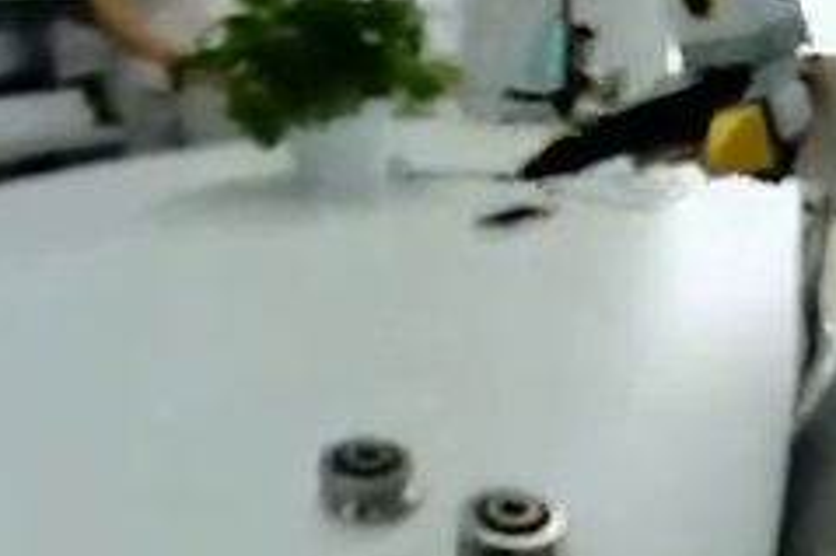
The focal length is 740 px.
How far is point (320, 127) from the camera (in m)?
0.944
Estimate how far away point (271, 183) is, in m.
1.070
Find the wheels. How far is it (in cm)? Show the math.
Location: (369, 480)
Opposite edges: (320, 480), (411, 480)
Apparent size = 411 − 320 = 91 px
Real size ≈ 3.8 cm
Depth = focal length × real size / apparent size = 740 × 3.8 / 91 = 30.9 cm
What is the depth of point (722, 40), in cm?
35.2
